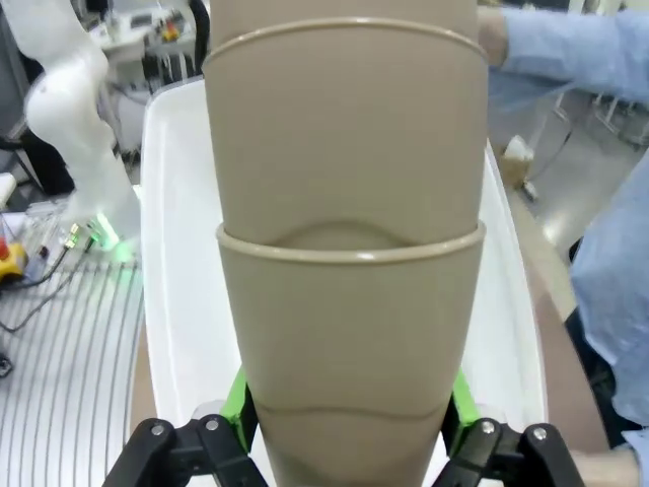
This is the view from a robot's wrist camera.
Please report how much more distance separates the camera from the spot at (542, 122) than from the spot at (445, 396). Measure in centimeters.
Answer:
The camera's distance to the spot at (542, 122) is greater than its distance to the spot at (445, 396) by 190.0 cm.
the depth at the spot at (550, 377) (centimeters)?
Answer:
In camera coordinates, the spot at (550, 377) has a depth of 40.6 cm.
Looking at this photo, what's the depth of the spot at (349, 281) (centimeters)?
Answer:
From where the picture was taken, the spot at (349, 281) is about 7.5 cm away.
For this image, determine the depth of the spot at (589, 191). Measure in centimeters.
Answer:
In camera coordinates, the spot at (589, 191) has a depth of 242.9 cm.
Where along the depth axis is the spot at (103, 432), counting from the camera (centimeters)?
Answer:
Looking through the camera, the spot at (103, 432) is about 44.9 cm away.
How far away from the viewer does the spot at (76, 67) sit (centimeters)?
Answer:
Looking through the camera, the spot at (76, 67) is about 42.8 cm away.
